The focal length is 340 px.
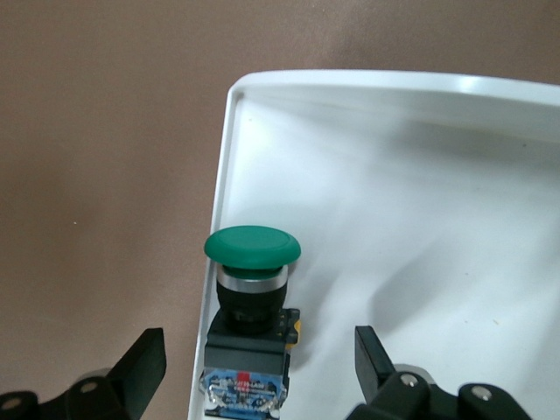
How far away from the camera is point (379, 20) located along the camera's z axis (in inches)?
8.20

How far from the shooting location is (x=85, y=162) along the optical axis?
0.247 metres

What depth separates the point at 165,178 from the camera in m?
0.243

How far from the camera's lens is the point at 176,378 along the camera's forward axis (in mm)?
272

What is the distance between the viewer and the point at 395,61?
212 millimetres

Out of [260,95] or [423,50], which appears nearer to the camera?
[260,95]

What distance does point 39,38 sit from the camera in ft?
0.763

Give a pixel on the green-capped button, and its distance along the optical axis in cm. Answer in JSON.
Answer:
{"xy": [252, 262], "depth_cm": 12.9}

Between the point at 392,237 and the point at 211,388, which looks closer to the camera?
the point at 211,388

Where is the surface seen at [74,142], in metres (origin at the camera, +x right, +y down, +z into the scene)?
(-0.151, -0.050, 0.245)

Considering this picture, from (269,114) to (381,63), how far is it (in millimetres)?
98

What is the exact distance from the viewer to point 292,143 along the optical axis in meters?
0.165

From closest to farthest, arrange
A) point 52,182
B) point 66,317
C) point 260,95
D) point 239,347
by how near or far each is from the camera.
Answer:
point 239,347 → point 260,95 → point 52,182 → point 66,317

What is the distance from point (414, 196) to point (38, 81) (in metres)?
0.263

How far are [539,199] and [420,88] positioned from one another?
0.353 feet

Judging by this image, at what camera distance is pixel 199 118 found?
0.763 feet

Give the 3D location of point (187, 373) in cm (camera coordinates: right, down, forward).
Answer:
(-7.6, 13.0, 27.0)

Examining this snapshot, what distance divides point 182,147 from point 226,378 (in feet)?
0.520
